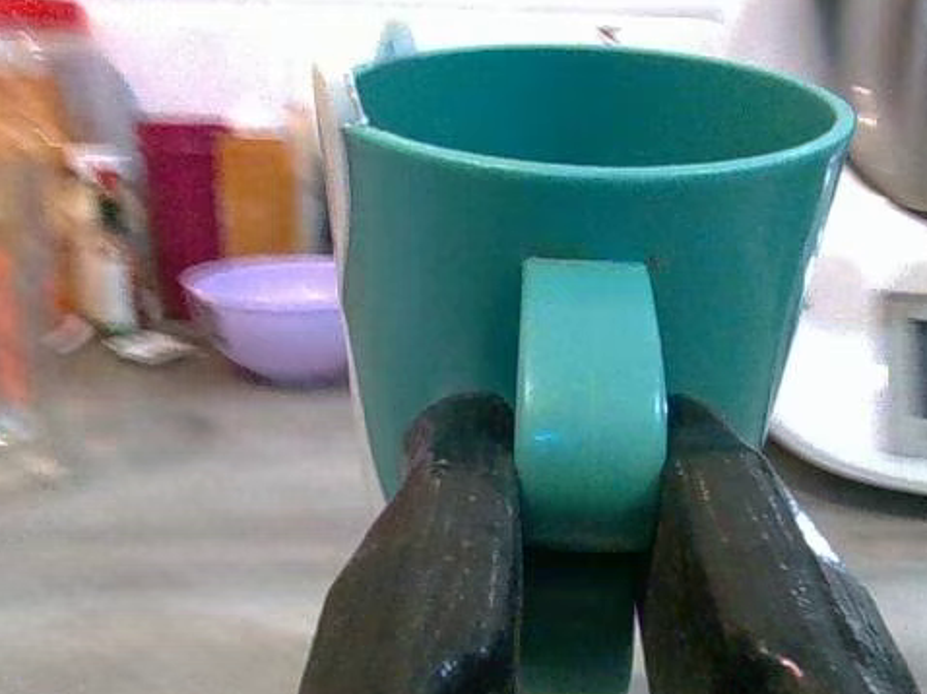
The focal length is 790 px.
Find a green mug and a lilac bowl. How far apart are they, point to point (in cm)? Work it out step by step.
Green mug: at (586, 223), depth ≈ 9.2 cm
Lilac bowl: at (266, 309), depth ≈ 46.1 cm
Gap in the image plane ≈ 14.5 cm
Depth gap = 46.1 − 9.2 = 36.9 cm
Total distance = √(gap in the image plane² + depth gap²) = √(14.5² + 36.9²) = 39.6 cm
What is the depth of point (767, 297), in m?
0.111
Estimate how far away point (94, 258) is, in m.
0.565
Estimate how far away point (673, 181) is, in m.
0.091
